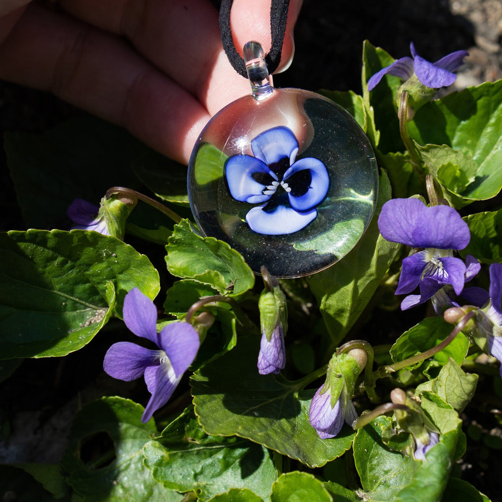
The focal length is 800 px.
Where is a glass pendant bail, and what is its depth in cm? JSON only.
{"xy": [257, 70], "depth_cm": 14.0}
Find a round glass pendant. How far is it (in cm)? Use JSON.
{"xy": [282, 176], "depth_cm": 14.2}
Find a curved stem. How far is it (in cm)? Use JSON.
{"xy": [424, 354], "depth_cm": 13.6}
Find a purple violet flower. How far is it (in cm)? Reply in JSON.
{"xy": [150, 360], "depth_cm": 13.3}
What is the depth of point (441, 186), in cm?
15.8
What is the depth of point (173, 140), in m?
0.18
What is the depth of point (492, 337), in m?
0.13
